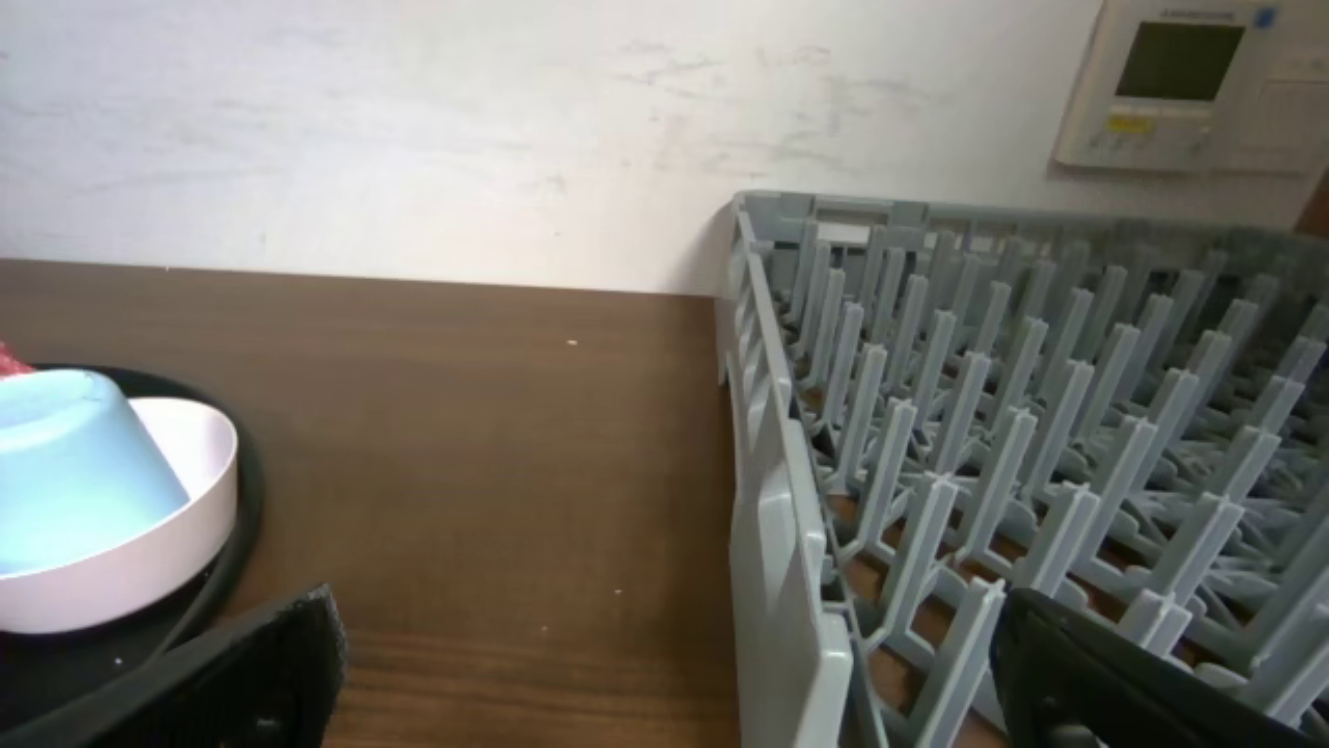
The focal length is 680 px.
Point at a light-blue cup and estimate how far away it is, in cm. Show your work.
Pixel: (90, 485)
Opposite edges: (94, 372), (94, 553)
Span in the image = 553 − 372 = 181 px
True span ≈ 7.4 cm
Distance from the camera = focal length × true span / span in the image = 680 × 7.4 / 181 = 27.8 cm
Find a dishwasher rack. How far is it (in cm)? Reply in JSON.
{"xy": [1114, 354], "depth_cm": 39.4}
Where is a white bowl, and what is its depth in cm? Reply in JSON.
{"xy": [63, 599], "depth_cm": 25.9}
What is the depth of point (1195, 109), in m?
0.527
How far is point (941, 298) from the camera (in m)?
0.572
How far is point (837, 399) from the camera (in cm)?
41.2
